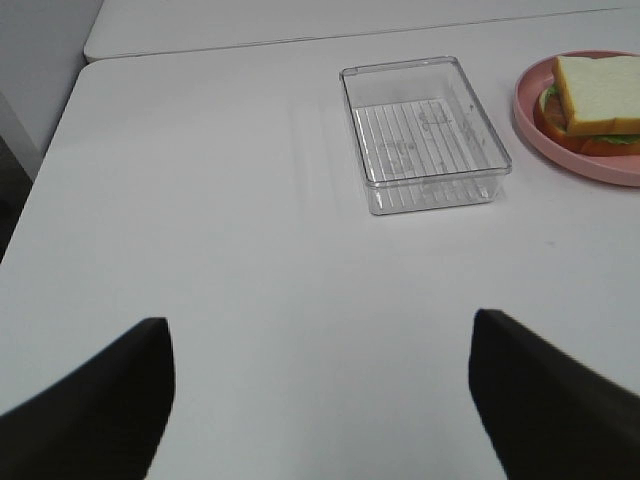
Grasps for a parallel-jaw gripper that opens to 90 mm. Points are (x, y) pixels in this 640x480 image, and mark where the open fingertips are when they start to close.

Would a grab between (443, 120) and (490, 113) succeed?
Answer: Yes

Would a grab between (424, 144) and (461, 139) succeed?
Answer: No

